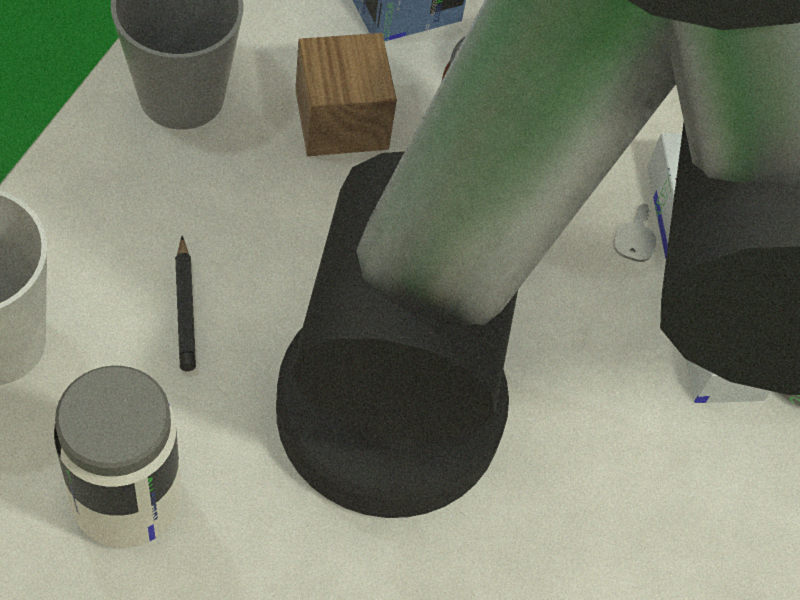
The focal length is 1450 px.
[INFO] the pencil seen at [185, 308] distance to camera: 899mm.
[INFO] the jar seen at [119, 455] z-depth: 731mm.
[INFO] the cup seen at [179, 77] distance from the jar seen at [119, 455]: 286mm.
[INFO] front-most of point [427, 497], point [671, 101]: Point [427, 497].
